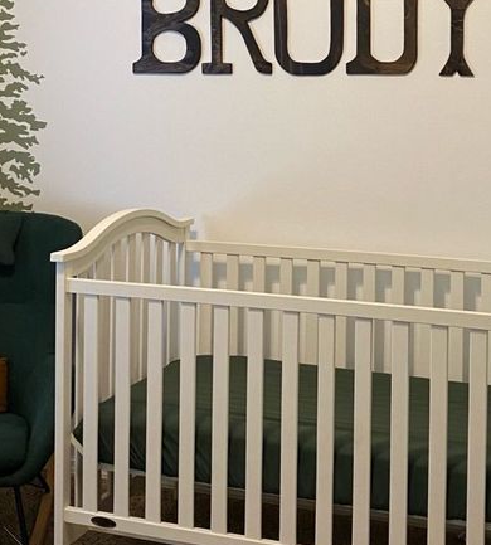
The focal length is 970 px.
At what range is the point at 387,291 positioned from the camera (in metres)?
2.88

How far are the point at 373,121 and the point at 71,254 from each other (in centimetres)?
100

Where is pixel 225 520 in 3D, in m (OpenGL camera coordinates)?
(-0.05, -0.60, -2.38)

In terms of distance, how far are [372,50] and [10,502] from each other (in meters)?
1.77

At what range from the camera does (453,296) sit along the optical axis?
2.76 m

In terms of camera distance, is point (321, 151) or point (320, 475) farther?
point (321, 151)

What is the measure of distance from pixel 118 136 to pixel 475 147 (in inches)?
46.2

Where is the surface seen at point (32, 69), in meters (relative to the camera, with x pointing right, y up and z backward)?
(-0.72, 0.68, -3.33)

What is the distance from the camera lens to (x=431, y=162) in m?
2.82

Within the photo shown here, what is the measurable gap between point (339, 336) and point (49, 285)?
2.92ft

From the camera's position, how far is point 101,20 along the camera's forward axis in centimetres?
321

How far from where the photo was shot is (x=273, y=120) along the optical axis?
9.84 feet

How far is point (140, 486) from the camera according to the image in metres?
3.19

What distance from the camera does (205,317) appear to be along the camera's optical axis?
312 centimetres

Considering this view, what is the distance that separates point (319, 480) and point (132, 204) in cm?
132

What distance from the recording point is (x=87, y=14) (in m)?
3.23

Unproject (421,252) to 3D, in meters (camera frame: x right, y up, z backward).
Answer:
(0.52, 0.06, -2.86)

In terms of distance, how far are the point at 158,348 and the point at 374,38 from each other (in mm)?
1142

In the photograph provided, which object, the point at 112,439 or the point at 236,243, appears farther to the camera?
the point at 236,243

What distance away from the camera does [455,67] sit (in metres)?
2.75
